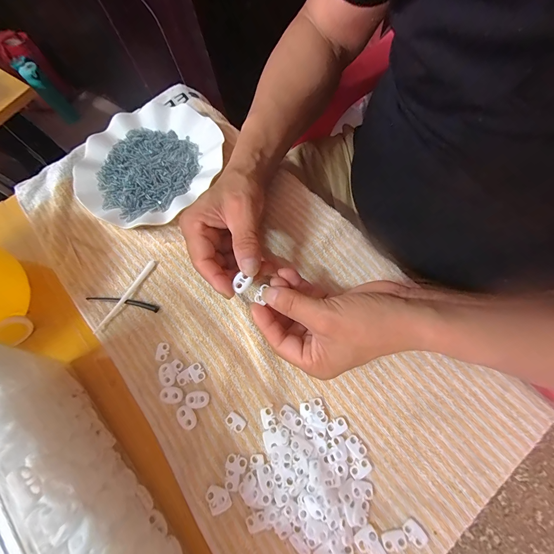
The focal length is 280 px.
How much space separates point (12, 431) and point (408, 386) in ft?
0.983

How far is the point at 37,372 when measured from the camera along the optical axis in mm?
235

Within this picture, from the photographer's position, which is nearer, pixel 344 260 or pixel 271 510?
pixel 271 510

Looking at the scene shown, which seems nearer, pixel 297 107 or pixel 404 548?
pixel 404 548

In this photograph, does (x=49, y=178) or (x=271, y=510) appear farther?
(x=49, y=178)

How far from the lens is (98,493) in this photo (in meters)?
0.195

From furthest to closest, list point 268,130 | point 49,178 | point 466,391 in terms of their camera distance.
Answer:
point 49,178, point 268,130, point 466,391

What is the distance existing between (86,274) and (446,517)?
16.56 inches

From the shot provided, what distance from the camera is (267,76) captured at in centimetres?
32.3

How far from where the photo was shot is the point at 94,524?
0.173 metres

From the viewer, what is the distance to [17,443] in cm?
17.3

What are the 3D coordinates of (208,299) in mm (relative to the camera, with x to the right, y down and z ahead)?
(-75, 24, 303)

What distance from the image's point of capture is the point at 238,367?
277 millimetres

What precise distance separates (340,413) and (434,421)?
81 mm

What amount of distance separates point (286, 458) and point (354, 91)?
506 millimetres

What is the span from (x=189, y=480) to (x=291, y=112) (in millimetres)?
388

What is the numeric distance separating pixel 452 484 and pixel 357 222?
0.966 ft

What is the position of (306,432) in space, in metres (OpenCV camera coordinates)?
(0.026, 0.138, 0.249)

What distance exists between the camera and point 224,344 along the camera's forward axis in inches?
11.29

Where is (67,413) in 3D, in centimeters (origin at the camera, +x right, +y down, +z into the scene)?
(-17.1, 11.1, 22.7)

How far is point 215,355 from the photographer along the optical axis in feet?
0.929

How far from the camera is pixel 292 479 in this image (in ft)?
0.775

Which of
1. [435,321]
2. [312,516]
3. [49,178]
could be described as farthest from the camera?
[49,178]
